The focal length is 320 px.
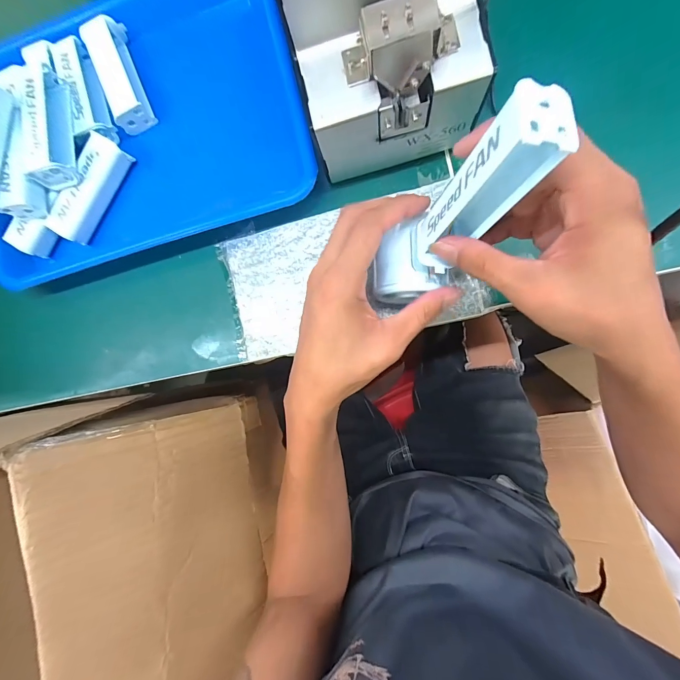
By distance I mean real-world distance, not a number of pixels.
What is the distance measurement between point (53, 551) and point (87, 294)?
9.61 inches

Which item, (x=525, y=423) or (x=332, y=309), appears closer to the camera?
(x=332, y=309)

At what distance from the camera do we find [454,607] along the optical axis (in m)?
0.268

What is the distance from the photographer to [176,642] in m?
0.254

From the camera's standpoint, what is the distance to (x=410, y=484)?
1.298 ft

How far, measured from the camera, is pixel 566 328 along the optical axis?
0.587 ft

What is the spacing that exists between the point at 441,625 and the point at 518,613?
0.060 metres

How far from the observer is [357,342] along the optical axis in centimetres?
21.5

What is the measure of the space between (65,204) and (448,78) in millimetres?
343

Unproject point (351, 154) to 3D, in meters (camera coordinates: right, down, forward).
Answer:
(0.010, -0.161, 0.279)

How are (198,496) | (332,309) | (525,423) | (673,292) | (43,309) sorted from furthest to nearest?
(673,292)
(525,423)
(43,309)
(198,496)
(332,309)

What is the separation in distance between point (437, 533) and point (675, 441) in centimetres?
23.2

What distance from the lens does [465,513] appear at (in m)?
0.361

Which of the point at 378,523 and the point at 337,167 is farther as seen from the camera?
the point at 378,523

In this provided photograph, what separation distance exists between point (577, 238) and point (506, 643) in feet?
0.907

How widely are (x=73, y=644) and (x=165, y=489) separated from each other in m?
0.101

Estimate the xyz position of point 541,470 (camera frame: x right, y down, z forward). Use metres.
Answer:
(0.280, 0.181, 0.441)

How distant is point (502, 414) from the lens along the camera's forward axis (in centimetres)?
44.4

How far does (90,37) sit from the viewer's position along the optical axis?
310 mm

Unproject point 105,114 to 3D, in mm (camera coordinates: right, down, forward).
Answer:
(-226, -217, 311)

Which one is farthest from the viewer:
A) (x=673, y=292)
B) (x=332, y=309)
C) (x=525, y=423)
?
(x=673, y=292)

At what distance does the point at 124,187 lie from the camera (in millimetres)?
327
